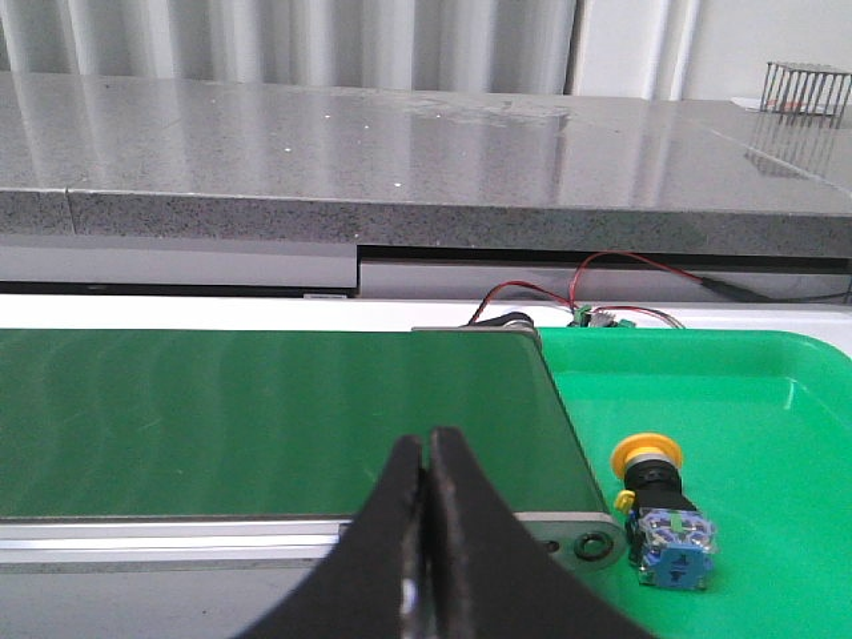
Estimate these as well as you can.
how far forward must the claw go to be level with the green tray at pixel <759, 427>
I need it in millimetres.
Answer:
Approximately 280 millimetres.
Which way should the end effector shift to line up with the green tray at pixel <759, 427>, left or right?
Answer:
Right!
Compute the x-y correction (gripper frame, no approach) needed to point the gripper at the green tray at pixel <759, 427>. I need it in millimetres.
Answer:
Right by 215 millimetres; down by 156 millimetres.
